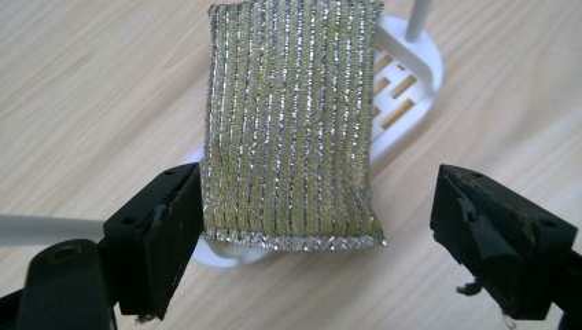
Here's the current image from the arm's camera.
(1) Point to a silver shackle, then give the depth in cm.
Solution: Not found.
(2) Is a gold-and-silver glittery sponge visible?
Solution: Yes.
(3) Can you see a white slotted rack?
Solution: Yes.
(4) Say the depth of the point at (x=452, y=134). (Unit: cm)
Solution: 16.7
